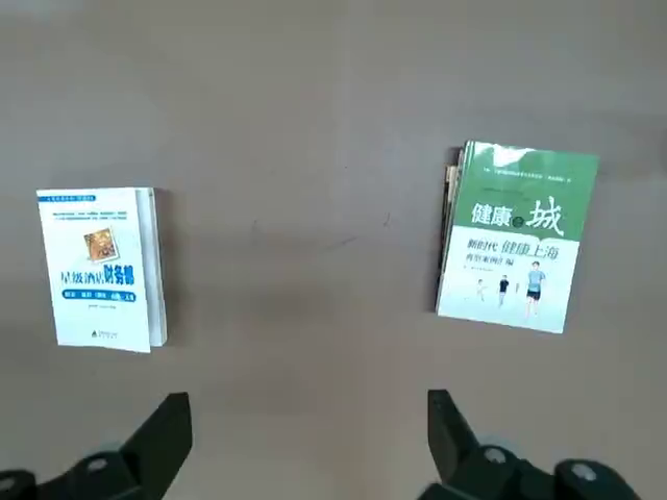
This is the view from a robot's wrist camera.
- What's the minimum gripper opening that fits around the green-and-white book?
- 0.181 m
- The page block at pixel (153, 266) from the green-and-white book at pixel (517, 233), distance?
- 0.521 m
